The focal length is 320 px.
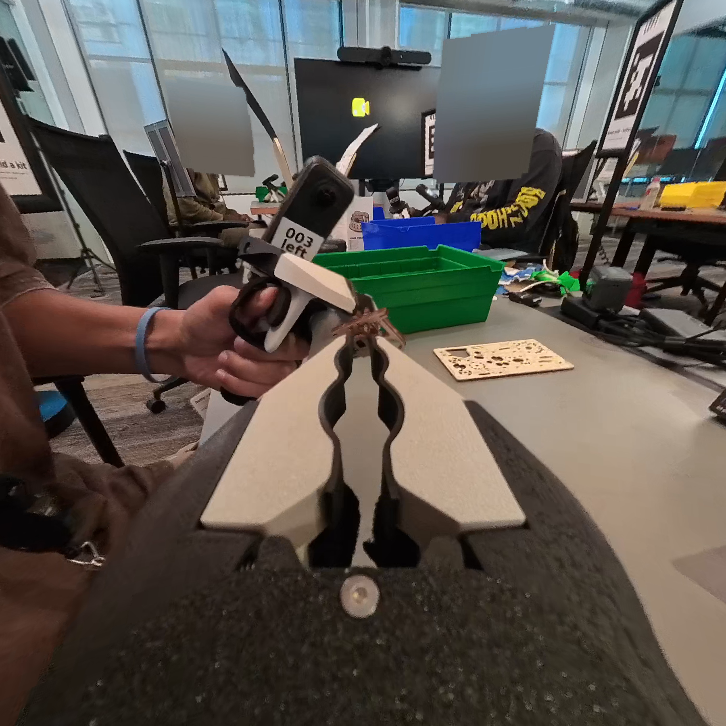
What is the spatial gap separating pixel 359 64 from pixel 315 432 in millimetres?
4166

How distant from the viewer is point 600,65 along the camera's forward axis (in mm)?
4855

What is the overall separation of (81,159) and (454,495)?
1460 mm

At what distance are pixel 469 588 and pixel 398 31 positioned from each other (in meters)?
5.663

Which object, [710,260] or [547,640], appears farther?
[710,260]

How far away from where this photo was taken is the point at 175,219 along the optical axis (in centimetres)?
210.4

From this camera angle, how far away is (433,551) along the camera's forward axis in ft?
0.187

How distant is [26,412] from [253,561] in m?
0.302

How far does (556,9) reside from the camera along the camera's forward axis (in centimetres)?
418.3

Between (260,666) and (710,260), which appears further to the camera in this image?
(710,260)

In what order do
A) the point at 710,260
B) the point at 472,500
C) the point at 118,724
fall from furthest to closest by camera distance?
the point at 710,260
the point at 472,500
the point at 118,724

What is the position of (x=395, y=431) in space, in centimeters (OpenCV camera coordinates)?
(1.0, 2.1, 9.4)

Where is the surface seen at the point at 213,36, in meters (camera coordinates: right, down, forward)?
(-1.705, -3.697, 3.886)

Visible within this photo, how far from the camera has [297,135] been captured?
4.473m

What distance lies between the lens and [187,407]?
1.480 m

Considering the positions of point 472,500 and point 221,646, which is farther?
point 472,500

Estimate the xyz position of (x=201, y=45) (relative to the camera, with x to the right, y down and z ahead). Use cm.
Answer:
(-184.8, -361.3, 390.3)

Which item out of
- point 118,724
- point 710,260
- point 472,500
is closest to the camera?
point 118,724

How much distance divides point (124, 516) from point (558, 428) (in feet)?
1.388

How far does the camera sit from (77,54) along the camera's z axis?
11.838 feet

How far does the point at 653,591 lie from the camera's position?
192 millimetres

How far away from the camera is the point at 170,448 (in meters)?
1.253

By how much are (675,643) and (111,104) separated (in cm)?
578.6
